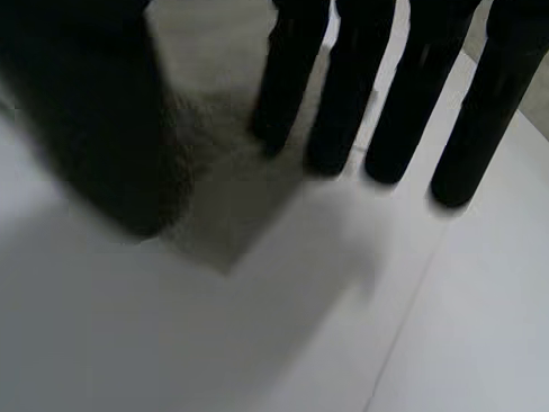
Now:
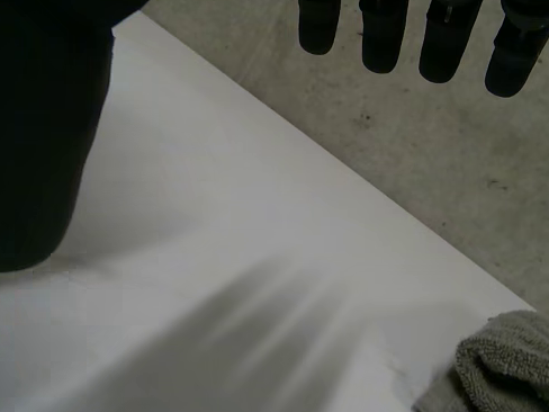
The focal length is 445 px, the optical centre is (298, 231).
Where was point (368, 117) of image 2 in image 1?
out of view
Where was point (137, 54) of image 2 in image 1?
out of view
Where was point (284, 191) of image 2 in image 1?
out of view
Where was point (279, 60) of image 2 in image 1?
out of view
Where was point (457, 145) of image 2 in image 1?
out of view
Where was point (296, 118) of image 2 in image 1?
out of view
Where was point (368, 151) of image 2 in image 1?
out of view
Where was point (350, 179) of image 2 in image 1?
out of view
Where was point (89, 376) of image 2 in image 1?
out of view
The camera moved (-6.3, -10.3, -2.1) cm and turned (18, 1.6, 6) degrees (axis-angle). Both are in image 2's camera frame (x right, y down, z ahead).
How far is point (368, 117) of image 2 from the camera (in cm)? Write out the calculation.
Match in image 1: out of view, so can't triangulate
Estimated depth ≈ 66.5 cm
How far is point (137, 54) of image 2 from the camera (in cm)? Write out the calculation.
Match in image 1: out of view, so can't triangulate
Estimated depth ≈ 56.4 cm
